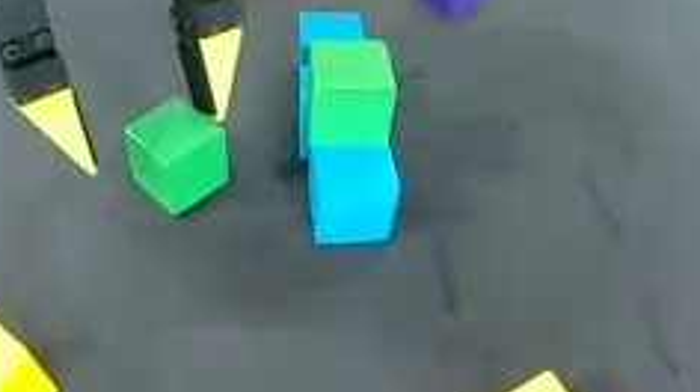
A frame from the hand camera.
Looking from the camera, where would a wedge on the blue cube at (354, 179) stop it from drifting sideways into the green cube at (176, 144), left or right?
left
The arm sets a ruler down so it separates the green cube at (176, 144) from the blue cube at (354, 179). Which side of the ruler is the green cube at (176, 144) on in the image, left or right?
left
